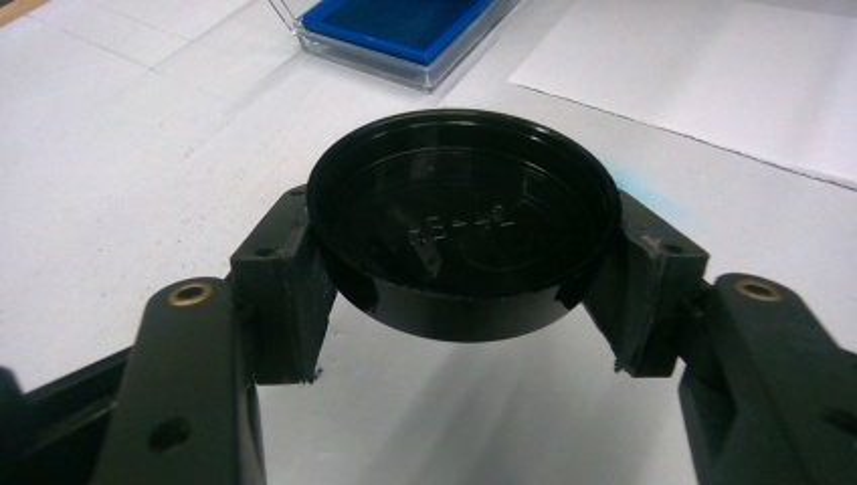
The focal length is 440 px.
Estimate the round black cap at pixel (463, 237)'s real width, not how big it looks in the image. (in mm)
48mm
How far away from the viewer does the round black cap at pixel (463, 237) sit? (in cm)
8.1cm
